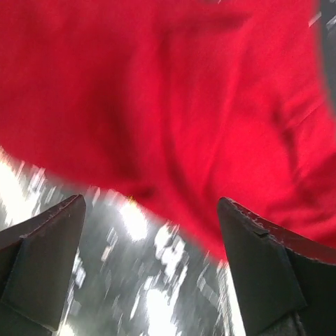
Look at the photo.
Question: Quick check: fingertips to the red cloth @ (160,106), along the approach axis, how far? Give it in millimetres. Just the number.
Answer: 111

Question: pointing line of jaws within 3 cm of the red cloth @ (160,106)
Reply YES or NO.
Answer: YES

